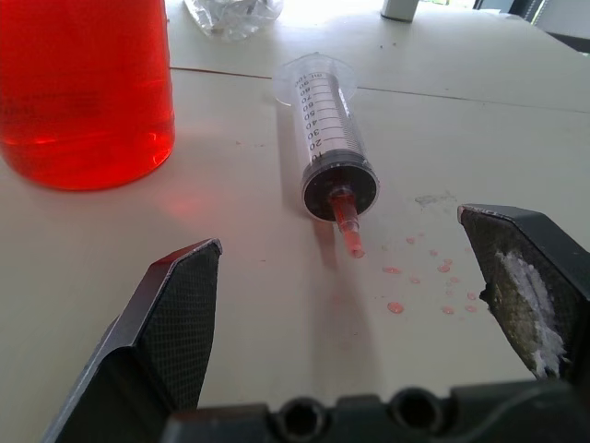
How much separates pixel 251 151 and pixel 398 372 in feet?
0.468

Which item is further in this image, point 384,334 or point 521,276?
point 384,334

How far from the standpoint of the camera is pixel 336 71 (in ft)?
0.847

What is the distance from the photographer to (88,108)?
15.2 cm

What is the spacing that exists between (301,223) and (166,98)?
0.304ft

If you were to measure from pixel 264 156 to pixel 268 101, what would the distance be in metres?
0.070

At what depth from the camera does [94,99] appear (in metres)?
0.151

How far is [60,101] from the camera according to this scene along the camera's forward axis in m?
0.146

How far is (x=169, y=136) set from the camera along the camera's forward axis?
0.193 m

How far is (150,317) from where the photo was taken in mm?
64

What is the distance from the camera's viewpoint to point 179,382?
6.9 centimetres

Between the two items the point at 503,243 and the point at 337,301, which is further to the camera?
the point at 337,301

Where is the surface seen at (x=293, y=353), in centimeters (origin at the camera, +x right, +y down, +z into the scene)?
(0.1, 4.5, 12.3)

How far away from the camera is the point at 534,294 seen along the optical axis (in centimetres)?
6.8

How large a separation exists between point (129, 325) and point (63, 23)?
12.3cm

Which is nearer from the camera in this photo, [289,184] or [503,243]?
[503,243]

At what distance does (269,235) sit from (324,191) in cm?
3.2

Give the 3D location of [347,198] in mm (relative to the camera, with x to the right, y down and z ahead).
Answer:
(25, -10, 162)

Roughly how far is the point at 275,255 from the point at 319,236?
0.024 metres

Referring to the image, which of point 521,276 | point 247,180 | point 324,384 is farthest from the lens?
point 247,180

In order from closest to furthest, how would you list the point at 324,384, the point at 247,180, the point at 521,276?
1. the point at 521,276
2. the point at 324,384
3. the point at 247,180

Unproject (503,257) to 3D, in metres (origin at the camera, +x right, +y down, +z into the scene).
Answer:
(0.046, 0.008, 0.078)

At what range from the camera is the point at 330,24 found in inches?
17.55
